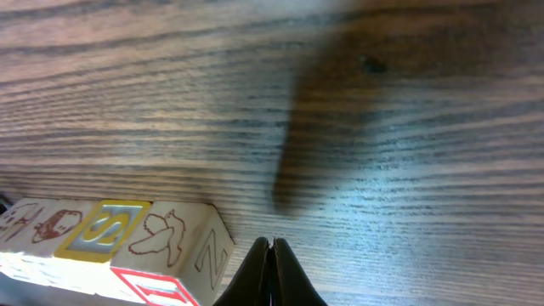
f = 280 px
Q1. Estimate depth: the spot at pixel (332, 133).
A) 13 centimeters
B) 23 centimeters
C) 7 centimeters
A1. C

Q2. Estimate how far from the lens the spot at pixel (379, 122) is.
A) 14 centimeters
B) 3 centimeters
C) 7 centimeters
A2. C

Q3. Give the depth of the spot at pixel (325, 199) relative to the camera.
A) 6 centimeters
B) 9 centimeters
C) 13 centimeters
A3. B

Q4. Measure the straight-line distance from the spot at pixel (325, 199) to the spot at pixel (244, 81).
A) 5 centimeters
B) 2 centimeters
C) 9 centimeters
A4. A

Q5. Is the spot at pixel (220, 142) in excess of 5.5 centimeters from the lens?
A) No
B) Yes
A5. B

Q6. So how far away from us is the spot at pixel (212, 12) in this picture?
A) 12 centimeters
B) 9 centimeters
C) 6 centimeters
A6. C

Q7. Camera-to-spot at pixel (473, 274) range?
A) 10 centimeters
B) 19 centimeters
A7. A

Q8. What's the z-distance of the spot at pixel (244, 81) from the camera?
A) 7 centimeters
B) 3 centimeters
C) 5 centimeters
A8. A

